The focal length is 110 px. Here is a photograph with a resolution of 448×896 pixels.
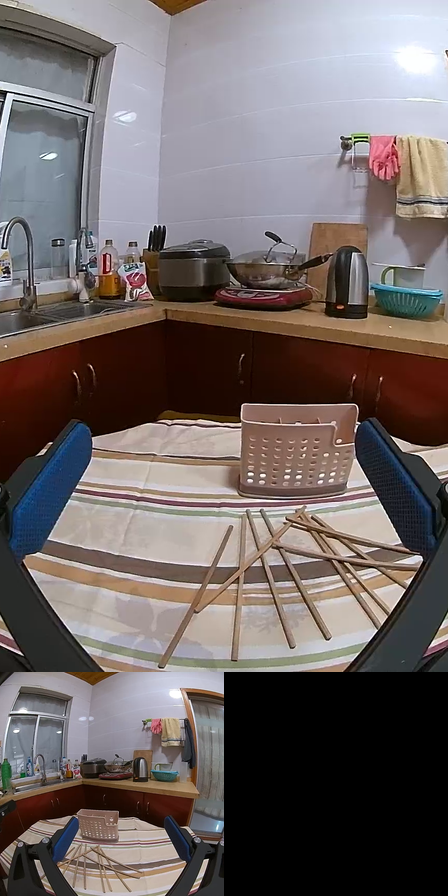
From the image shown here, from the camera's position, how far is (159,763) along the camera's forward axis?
100.0 cm

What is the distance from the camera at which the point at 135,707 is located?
1.213 m

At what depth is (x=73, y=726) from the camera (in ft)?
5.158

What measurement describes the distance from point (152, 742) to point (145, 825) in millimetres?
1012

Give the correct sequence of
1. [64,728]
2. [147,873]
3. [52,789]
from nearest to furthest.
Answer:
[147,873] → [52,789] → [64,728]

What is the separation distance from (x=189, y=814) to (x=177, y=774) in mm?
563

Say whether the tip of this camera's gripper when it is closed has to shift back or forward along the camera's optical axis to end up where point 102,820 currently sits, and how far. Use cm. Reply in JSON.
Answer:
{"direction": "forward", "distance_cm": 29.4}

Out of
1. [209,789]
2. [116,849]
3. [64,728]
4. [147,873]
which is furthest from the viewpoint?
[64,728]

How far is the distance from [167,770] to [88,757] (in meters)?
1.417

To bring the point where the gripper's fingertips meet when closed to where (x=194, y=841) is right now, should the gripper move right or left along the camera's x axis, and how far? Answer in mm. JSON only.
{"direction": "right", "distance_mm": 51}

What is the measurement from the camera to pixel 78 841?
44.5cm

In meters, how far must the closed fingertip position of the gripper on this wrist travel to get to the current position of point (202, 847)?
0.098

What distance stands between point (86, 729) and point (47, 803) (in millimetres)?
1559

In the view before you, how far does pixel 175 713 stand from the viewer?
906 mm

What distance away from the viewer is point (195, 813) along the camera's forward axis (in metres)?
1.129

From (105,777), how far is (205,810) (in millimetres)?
1463

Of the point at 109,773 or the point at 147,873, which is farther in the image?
the point at 109,773

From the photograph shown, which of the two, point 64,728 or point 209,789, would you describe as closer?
point 209,789

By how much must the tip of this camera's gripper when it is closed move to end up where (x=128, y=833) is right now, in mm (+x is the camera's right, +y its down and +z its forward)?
(68, 216, 377)

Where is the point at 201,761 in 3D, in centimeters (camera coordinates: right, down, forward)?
(119.4, -31.9, 102.2)

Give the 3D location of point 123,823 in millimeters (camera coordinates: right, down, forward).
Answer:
(66, 250, 632)

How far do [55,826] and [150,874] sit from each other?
58.6 centimetres

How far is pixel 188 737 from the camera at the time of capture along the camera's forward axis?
2.716 ft

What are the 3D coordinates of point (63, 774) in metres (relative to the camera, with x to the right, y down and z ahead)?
(-0.705, -0.139, 1.411)

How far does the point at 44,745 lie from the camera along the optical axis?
1359 mm

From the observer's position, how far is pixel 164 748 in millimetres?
1109

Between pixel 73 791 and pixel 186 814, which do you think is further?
pixel 73 791
